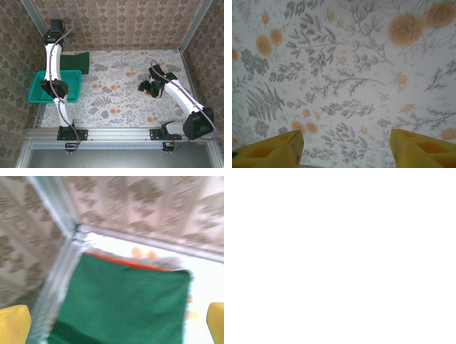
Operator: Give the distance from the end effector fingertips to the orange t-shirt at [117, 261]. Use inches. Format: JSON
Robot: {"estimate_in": 13.5}
